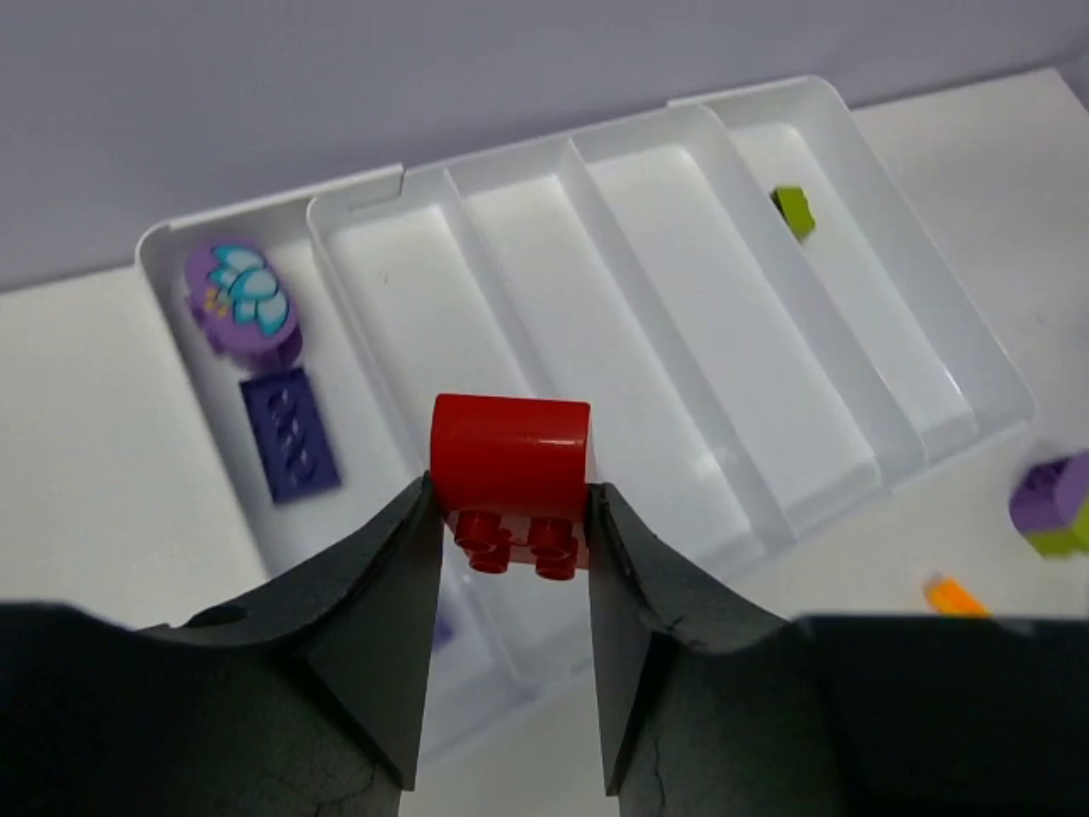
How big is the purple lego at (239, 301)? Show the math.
True span ≈ 6.7 cm
Edges: (208, 245), (277, 370)
Span in pixels = √((277 − 208)² + (370 − 245)²) = 143 px
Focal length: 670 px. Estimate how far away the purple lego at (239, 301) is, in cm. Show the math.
Distance = focal length × true span / span in pixels = 670 × 6.7 / 143 = 31.4 cm
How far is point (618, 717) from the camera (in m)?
0.09
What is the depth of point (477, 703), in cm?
30.6
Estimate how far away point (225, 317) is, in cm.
30.7
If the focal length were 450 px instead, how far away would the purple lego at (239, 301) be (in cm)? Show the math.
Distance = focal length × true span / span in pixels = 450 × 6.7 / 143 = 21.1 cm
